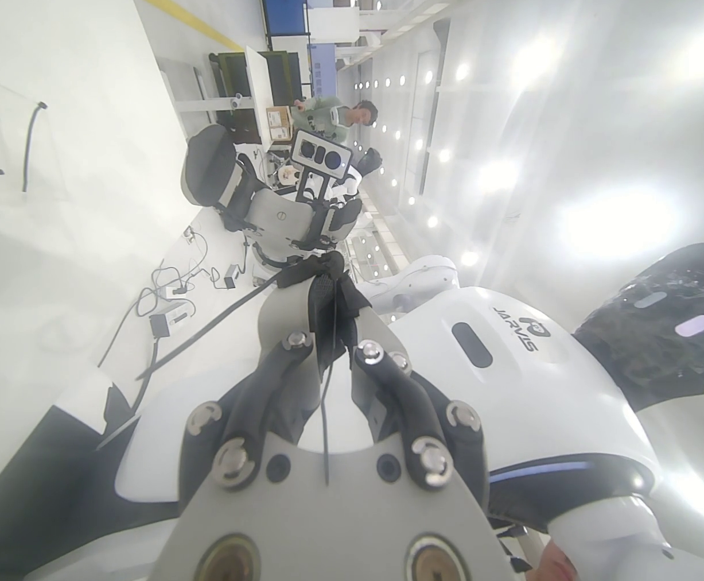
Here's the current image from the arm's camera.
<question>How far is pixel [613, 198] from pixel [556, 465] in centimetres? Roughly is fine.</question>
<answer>Estimated: 399 centimetres.</answer>
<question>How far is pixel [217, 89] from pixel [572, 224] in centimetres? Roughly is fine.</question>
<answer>Estimated: 432 centimetres.</answer>
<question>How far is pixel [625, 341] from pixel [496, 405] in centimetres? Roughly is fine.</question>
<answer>Estimated: 26 centimetres.</answer>
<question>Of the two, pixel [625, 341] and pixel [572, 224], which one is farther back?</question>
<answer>Pixel [572, 224] sits farther back.</answer>
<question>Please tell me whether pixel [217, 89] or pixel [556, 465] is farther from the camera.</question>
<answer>Farther: pixel [217, 89]</answer>
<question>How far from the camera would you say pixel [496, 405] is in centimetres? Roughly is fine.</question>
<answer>It's 28 centimetres away.</answer>
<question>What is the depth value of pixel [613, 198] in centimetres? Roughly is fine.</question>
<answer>Looks like 296 centimetres.</answer>
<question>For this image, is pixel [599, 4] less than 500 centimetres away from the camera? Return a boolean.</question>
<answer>True</answer>
